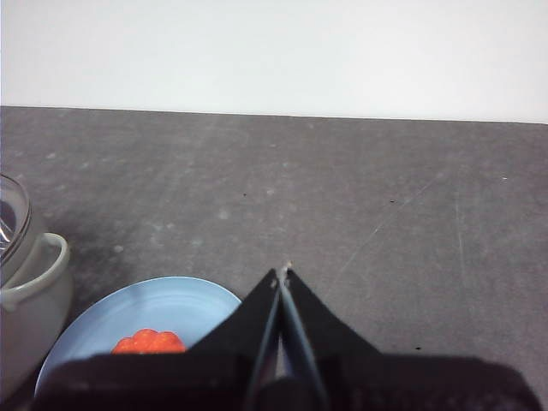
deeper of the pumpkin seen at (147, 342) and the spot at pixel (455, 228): the spot at pixel (455, 228)
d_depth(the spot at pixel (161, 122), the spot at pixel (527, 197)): 8.2 in
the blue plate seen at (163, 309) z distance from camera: 16.6 in
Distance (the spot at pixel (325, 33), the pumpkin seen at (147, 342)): 23.8 in
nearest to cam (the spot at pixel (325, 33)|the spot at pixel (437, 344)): the spot at pixel (437, 344)
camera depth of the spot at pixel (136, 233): 20.7 in
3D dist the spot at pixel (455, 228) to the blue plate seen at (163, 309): 15.3 in
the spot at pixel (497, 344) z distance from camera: 15.4 in
